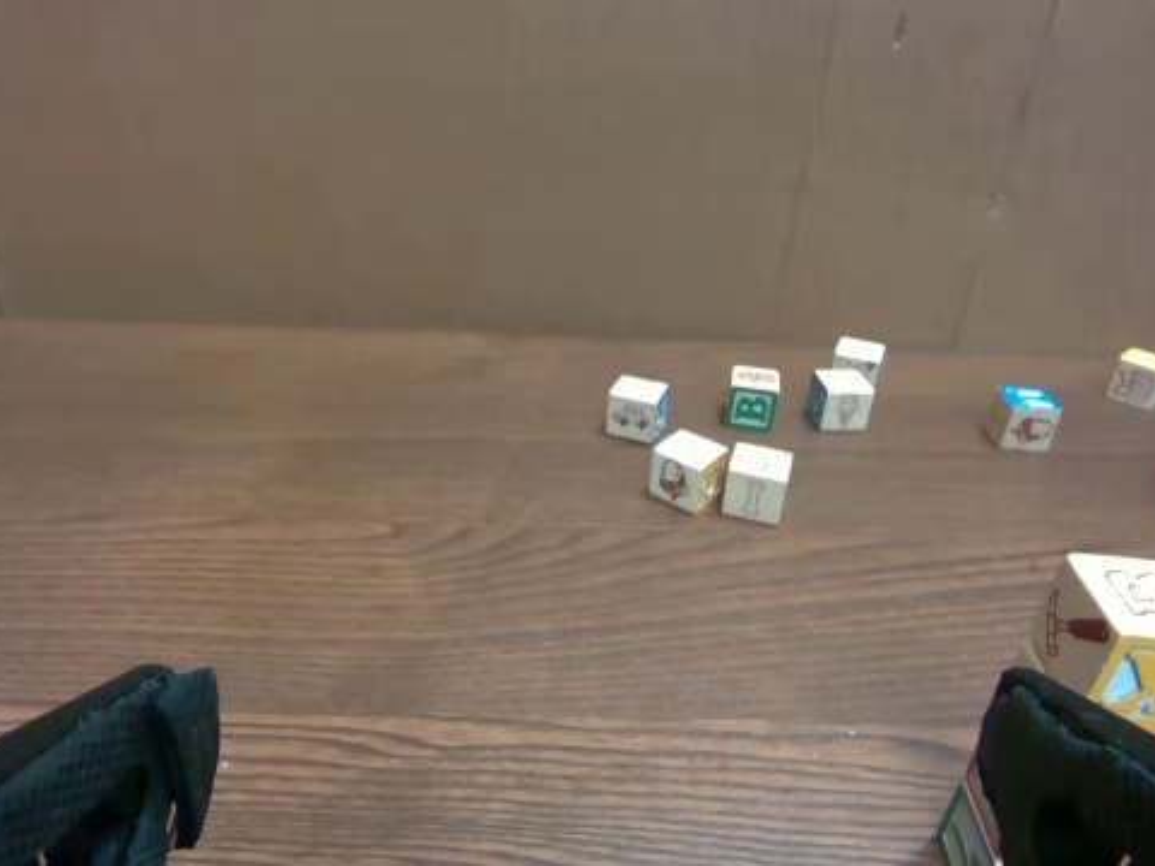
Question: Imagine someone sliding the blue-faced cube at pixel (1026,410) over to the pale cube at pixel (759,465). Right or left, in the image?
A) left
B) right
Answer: A

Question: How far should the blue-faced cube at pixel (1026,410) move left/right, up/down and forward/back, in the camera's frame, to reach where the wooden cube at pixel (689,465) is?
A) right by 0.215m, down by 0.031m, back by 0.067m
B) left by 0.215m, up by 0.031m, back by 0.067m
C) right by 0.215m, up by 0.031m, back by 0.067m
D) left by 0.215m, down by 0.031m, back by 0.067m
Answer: D

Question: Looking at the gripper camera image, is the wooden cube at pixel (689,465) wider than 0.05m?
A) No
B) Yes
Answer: A

